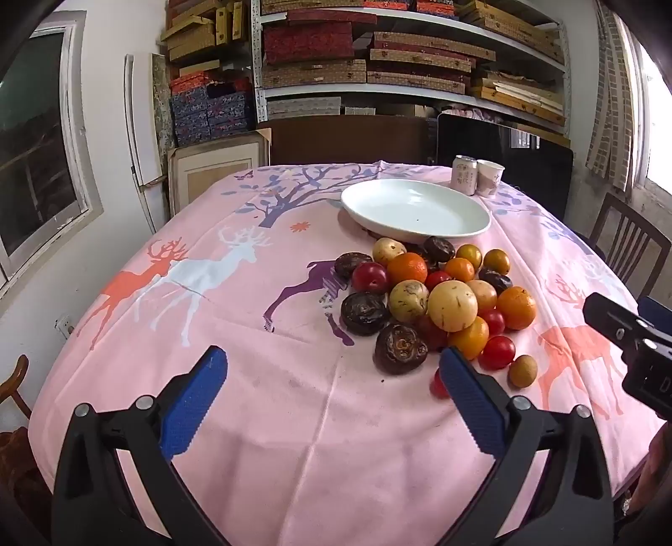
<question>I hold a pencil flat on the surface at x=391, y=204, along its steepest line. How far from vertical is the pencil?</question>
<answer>approximately 87 deg</answer>
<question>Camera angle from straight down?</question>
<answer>approximately 54 deg</answer>
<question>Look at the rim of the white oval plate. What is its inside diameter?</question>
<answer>approximately 25 cm</answer>
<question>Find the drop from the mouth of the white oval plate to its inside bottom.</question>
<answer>approximately 3 cm</answer>
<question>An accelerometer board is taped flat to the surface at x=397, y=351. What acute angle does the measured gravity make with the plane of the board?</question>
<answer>approximately 71 deg</answer>
